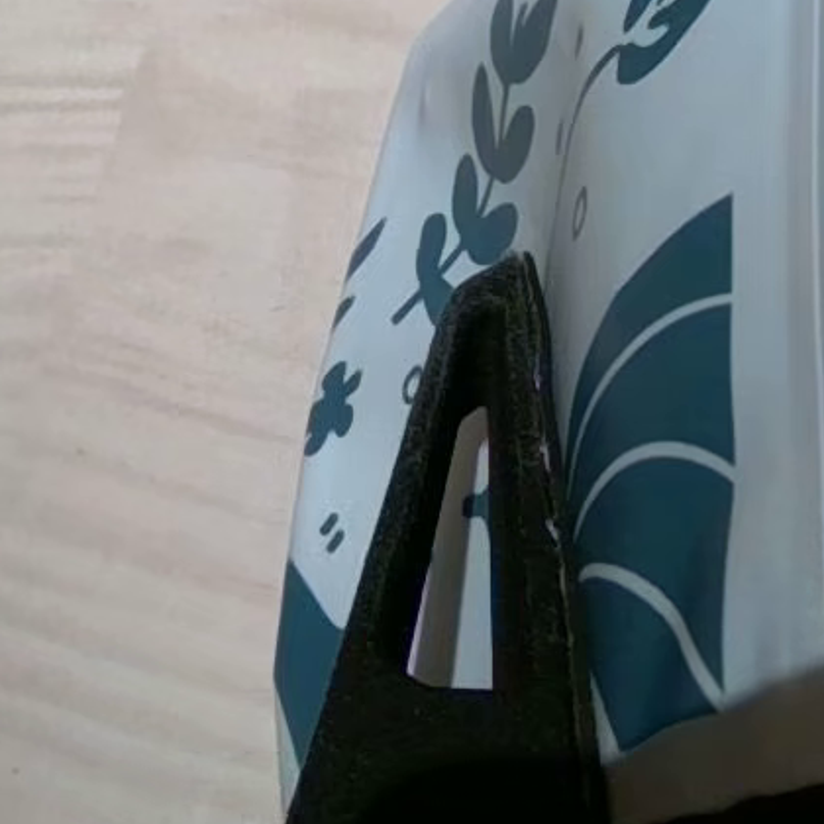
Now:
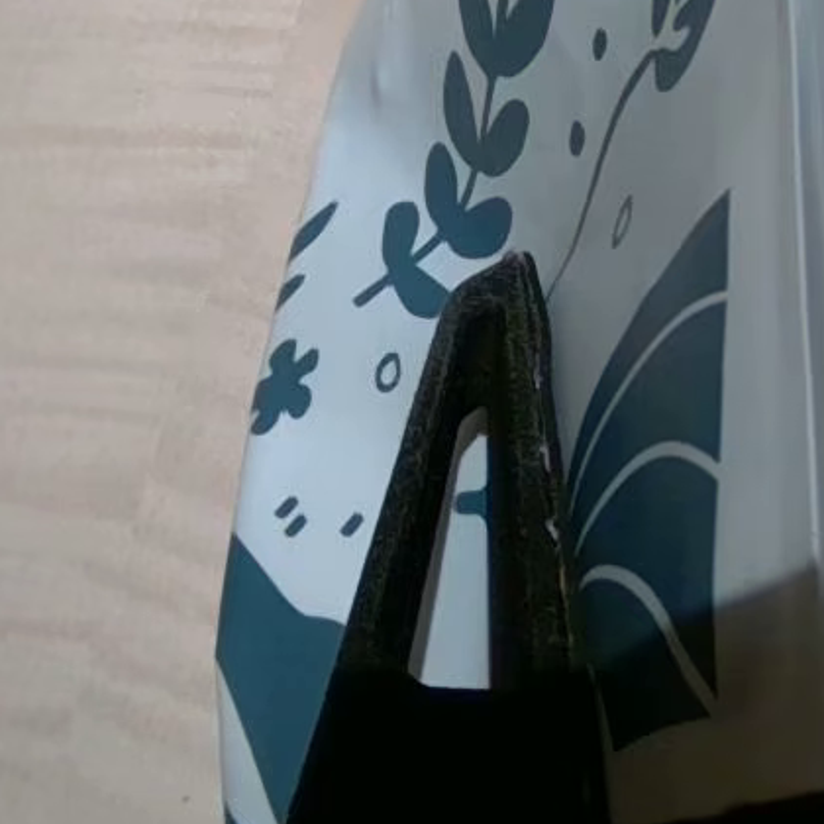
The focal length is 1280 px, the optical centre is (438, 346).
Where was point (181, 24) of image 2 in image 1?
[22, 147]
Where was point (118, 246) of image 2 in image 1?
out of view
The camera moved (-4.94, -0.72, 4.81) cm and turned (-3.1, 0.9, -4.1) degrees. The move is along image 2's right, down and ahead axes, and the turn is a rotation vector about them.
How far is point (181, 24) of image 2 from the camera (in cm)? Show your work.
In image 1: (22, 147)
Lens distortion: small
Corrected for the turn = (22, 147) rotated by (3.1, -0.9, 4.1) degrees = (13, 44)
Disparity in x = 13 − 181 = -168 px
Pixels from centre = 13 − 438 = -425 px
Depth = (focal length × move right − pixels from centre × move ahead) / disparity = (1280 × (-4.94) − (-425) × 4.81) / (-168) = (-6323.2 − (-2044.25)) / (-168) = -4278.95 / (-168) = 25.5 cm
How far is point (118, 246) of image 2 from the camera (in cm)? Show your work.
In image 1: out of view, so can't triangulate
Depth ≈ 23.0 cm
